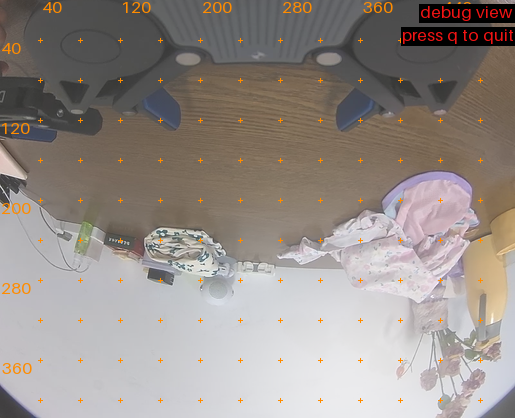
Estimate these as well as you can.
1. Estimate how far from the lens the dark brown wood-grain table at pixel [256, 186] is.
About 0.290 metres.
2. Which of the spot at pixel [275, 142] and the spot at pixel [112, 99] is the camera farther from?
The spot at pixel [275, 142] lies farther out.
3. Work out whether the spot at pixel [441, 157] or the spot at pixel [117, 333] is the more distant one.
It would be the spot at pixel [117, 333].
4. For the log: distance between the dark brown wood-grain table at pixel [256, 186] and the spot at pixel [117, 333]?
That's roughly 0.631 metres.
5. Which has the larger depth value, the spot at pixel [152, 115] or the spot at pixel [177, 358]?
The farther one is the spot at pixel [177, 358].
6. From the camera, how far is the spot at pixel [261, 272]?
Around 0.619 metres.
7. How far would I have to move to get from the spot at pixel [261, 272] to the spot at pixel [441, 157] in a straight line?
It comes to 0.524 metres.
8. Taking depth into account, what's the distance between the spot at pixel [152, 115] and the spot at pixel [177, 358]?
About 0.667 metres.
